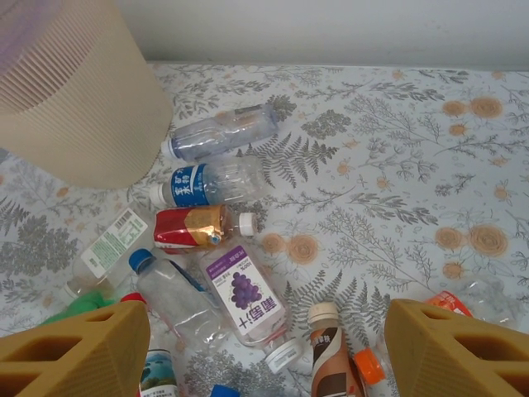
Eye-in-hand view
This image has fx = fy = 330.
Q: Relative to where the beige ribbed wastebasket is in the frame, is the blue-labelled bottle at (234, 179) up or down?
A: Down.
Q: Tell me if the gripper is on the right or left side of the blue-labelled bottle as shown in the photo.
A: Right.
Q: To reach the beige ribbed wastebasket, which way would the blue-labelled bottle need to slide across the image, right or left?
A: Left.
